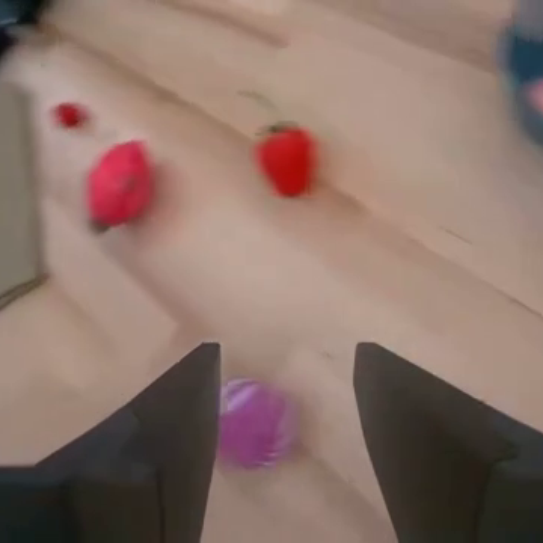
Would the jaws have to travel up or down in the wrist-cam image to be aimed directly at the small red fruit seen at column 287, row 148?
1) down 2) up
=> 2) up
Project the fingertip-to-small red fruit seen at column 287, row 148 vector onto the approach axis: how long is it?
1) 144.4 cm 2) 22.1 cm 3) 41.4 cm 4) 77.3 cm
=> 2) 22.1 cm
